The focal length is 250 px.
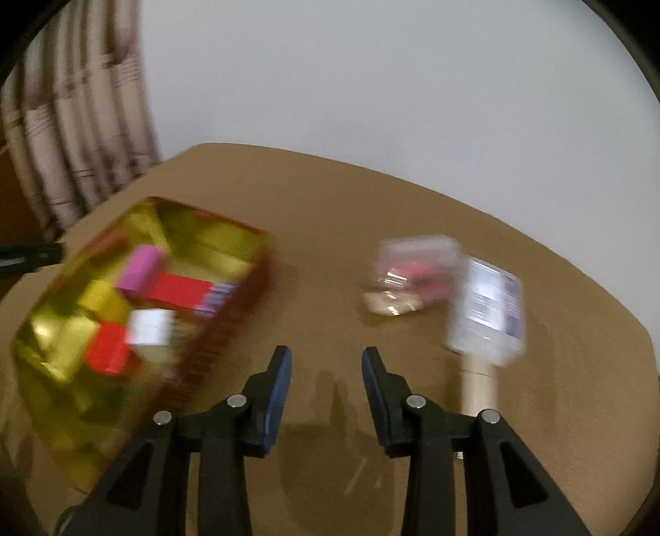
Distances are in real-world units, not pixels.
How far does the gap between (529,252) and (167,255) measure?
1.485 ft

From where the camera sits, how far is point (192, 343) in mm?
140

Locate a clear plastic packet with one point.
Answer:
(412, 268)

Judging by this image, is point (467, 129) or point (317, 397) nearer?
point (317, 397)

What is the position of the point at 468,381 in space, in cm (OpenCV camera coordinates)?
(10.2, 7.5, 15.7)

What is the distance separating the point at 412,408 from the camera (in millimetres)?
71

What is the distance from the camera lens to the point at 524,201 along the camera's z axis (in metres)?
0.29

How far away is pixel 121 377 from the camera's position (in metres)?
0.15

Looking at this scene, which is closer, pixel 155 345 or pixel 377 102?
pixel 155 345

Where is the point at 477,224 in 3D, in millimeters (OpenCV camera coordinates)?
(202, -75, 301)

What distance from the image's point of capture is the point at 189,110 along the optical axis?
0.47 meters

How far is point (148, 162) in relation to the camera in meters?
0.62

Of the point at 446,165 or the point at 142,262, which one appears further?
the point at 446,165

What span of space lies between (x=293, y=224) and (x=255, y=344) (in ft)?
0.48

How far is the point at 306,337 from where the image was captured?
18.7 cm

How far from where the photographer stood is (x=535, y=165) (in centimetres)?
24.8

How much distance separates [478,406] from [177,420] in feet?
0.56

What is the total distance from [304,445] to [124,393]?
0.15m
